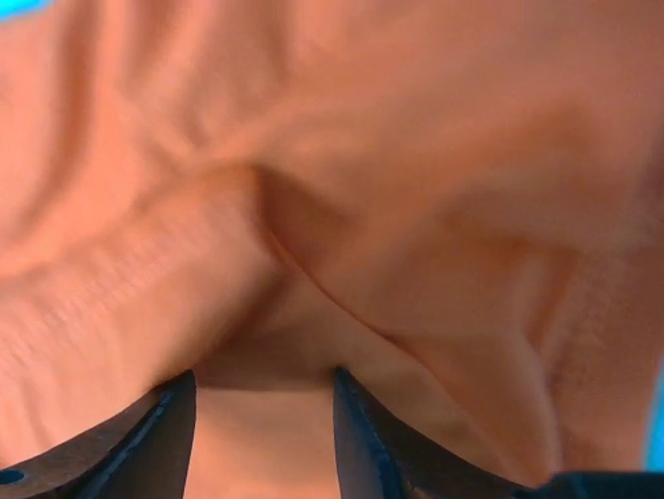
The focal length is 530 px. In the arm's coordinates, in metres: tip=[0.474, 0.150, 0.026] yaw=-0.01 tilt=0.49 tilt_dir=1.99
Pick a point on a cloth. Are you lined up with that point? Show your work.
Cloth: pixel (434, 200)
Where the gripper would land: (263, 379)
Gap right in the image ≈ 0.041 m
Gap up in the image ≈ 0.052 m
Image right, in the arm's axes = (cos(yaw), sin(yaw)) = (cos(-0.01), sin(-0.01)) = (1.000, -0.010)
Image up, in the arm's axes = (-sin(yaw), cos(yaw)) = (0.010, 1.000)
Move = gap right × image right + gap up × image up = 0.041 × (1.000, -0.010) + 0.052 × (0.010, 1.000) = (0.042, 0.052) m
Target = tip + move = (0.474, 0.150) + (0.042, 0.052) = (0.516, 0.202) m
Length of the move = √(0.042² + 0.052²) = 0.067 m
Lined up (within 0.02 m)? 0.067 ≥ 0.02, so no
